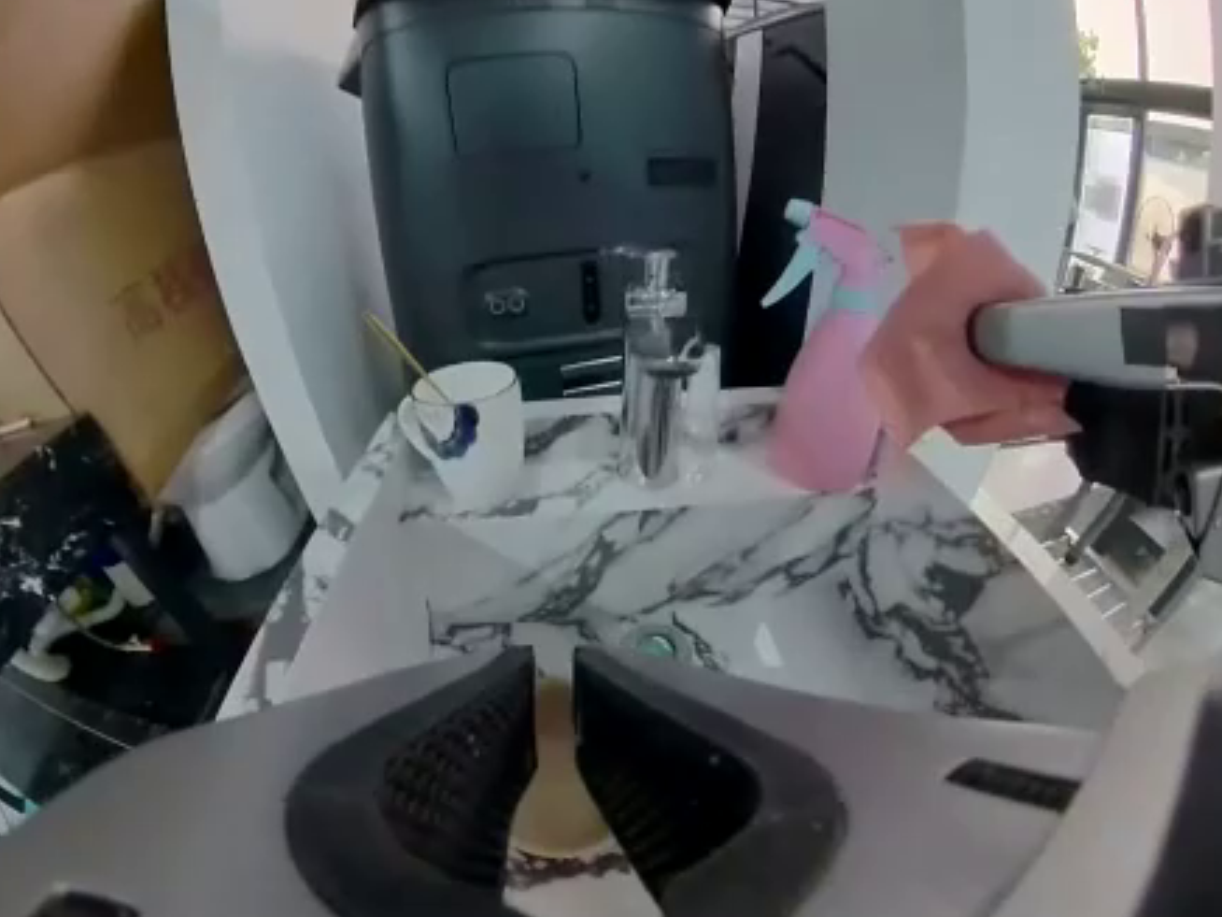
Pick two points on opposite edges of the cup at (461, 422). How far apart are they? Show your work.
Physical size ≈ 10.5 cm
Edge pixels: (461, 365), (461, 503)
Size in the image = 503 − 365 = 138 px
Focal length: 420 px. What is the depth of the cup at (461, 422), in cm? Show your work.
Distance = focal length × physical size / size in the image = 420 × 10.5 / 138 = 32.0 cm
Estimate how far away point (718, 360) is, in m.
0.29
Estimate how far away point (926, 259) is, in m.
0.14
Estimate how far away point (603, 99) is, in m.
0.45
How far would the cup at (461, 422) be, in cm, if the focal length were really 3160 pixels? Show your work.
Distance = focal length × physical size / size in the image = 3160 × 10.5 / 138 = 240.4 cm
